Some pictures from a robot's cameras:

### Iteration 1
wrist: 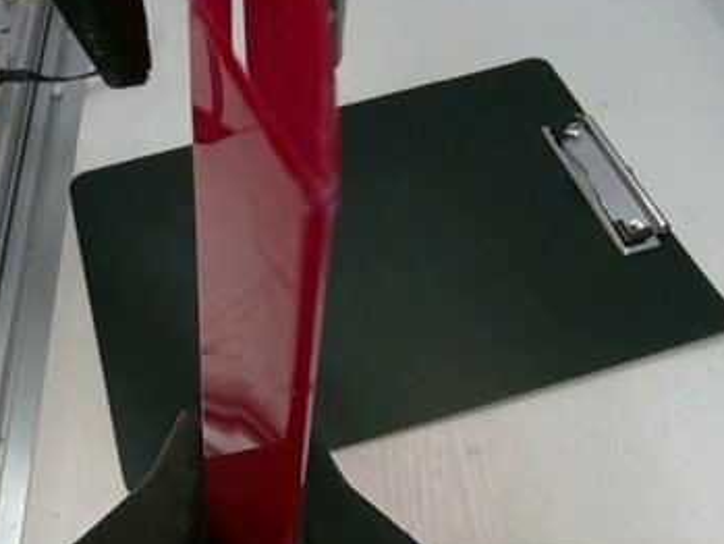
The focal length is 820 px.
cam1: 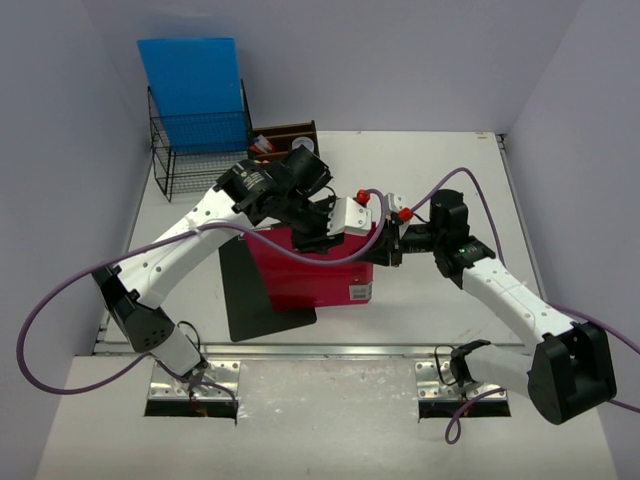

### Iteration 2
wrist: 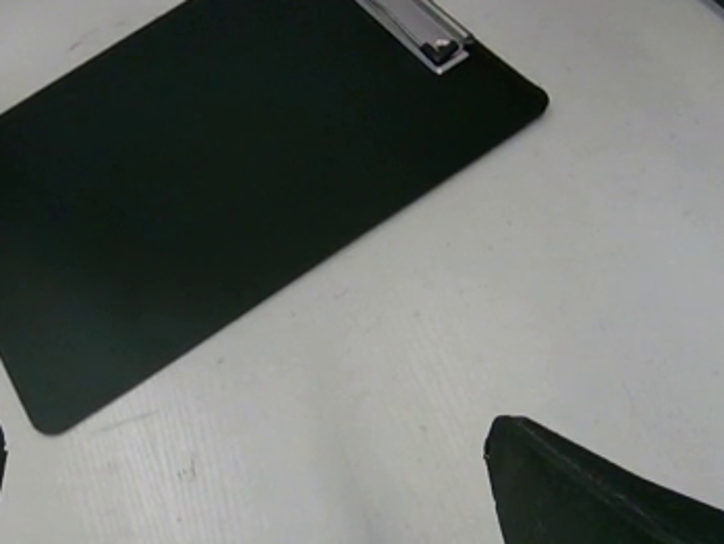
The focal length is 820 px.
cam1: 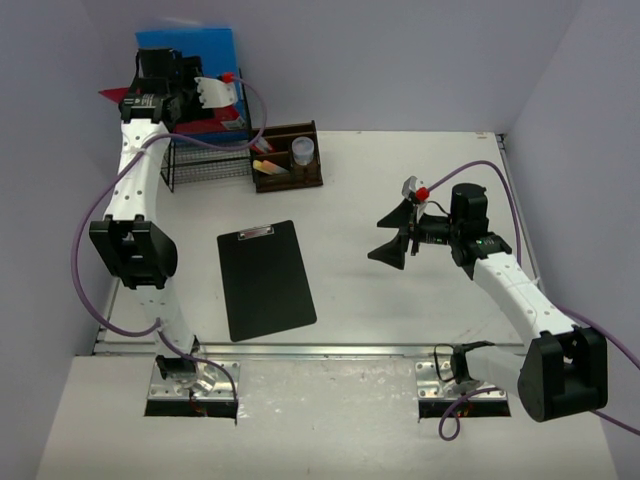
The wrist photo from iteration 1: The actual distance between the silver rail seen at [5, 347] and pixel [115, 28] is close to 32.1 cm.
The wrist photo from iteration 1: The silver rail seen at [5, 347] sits 40.6 cm from the camera.
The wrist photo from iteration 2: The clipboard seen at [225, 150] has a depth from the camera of 44.8 cm.
